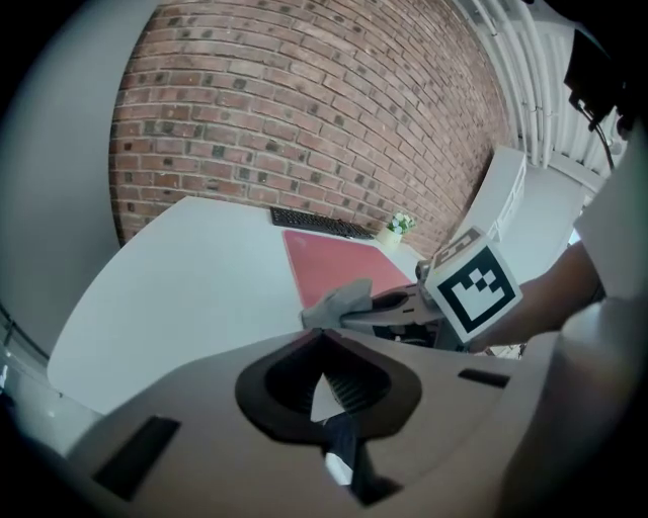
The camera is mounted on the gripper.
<question>Estimate how far point (x=376, y=282) lies from point (x=378, y=130) in the physical scene.</question>
<answer>Around 614 millimetres, point to point.</answer>
<question>From this vantage point, how far off is the cloth at (x=340, y=303)?</question>
<answer>It's 187 millimetres away.</answer>
<question>please estimate depth for point (x=382, y=161)</question>
<answer>Point (x=382, y=161) sits about 597 millimetres away.</answer>
<question>What's the range from the camera to point (x=351, y=236)?</question>
<answer>The depth is 598 millimetres.</answer>
<question>Tell me the distance from the viewpoint to point (x=378, y=130).</question>
<answer>About 504 millimetres.</answer>
<question>depth of point (x=351, y=257)</question>
<answer>Roughly 455 millimetres from the viewpoint.</answer>
